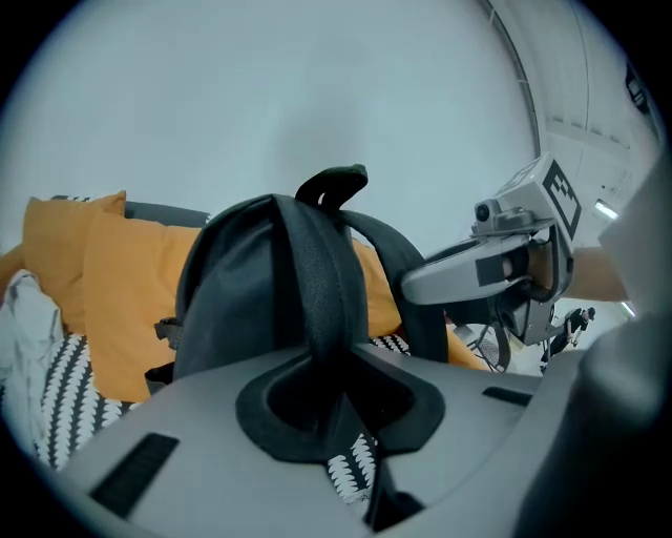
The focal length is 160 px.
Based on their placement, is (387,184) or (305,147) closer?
(305,147)

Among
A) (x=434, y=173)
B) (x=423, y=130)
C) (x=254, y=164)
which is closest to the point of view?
(x=254, y=164)

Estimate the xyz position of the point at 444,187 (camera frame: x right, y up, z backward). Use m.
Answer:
(0.590, 0.439, -0.722)

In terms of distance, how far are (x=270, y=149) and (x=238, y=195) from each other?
17.4 centimetres

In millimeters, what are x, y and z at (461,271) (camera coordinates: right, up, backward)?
(80, -3, -88)

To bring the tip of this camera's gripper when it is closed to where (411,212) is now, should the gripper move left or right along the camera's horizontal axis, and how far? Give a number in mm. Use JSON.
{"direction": "right", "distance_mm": 357}

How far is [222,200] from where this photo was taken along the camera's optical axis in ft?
1.36

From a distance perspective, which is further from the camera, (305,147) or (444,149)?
(444,149)

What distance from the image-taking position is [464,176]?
73.3 centimetres

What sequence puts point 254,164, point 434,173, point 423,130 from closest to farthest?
point 254,164, point 423,130, point 434,173

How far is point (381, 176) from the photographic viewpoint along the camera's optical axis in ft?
1.87

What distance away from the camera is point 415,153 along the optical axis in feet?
1.85

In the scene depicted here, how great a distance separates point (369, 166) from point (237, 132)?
0.45 metres

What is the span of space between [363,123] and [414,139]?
0.825ft

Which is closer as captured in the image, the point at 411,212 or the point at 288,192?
the point at 288,192

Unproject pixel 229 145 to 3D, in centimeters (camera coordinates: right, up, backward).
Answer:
(-31.5, 35.6, -34.3)

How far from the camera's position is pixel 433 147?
573 millimetres

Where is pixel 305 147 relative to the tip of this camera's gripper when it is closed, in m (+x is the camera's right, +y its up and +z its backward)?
(-0.110, 0.433, -0.318)

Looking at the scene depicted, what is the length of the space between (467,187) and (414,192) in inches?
20.57

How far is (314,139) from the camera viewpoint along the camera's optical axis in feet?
1.39

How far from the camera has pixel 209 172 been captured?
358 millimetres

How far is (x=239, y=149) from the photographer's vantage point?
362 mm

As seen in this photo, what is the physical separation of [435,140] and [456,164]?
233 millimetres

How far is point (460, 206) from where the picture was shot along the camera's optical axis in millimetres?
839

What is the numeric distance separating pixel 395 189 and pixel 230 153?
62.5cm

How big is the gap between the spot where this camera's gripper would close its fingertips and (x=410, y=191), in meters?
0.75
